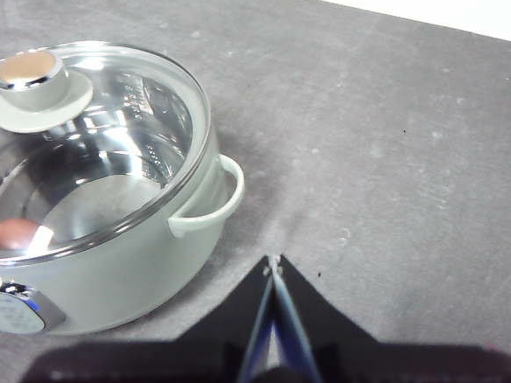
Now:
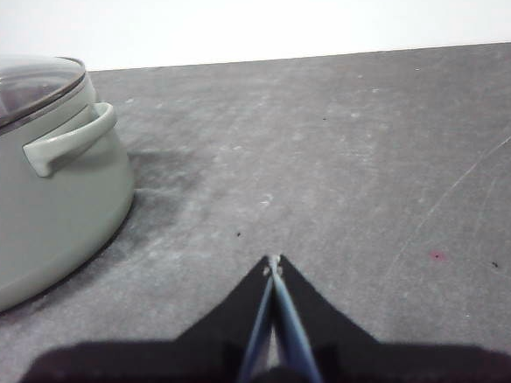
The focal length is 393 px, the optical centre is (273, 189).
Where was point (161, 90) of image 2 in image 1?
[228, 26]
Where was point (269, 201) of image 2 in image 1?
[347, 239]
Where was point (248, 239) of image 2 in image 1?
[328, 282]
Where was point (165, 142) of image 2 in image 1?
[241, 119]
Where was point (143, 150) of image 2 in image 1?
[219, 128]
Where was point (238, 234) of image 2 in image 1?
[319, 274]
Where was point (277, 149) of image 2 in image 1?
[356, 166]
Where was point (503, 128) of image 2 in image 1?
out of view
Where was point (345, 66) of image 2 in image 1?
[431, 47]
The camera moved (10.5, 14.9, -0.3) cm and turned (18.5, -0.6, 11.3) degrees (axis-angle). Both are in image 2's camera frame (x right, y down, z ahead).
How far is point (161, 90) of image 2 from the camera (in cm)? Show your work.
Same point in image 1: (228, 26)
Lens distortion: small
Without the rotation = (228, 26) rotated by (-18.5, 0.6, -11.3) degrees = (218, 171)
Shift in y = 171 - 90 = 81 px
Pixels from centre = 171 - 189 = -18 px
Depth = (focal length × move down - pixels from centre × move ahead) / shift = (393 × 14.9 - (-18) × (-0.3)) / 81 = (5855.7 - 5.4) / 81 = 5850.3 / 81 = 72.2 cm
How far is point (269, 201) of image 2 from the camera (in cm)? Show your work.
Same point in image 1: (347, 239)
Lens distortion: small
Without the rotation = (347, 239) rotated by (-18.5, 0.6, -11.3) degrees = (381, 360)
Shift in y = 360 - 201 = 159 px
Pixels from centre = 360 - 189 = 171 px
Depth = (focal length × move down - pixels from centre × move ahead) / shift = (393 × 14.9 - 171 × (-0.3)) / 159 = (5855.7 - (-51.3)) / 159 = 5907 / 159 = 37.2 cm
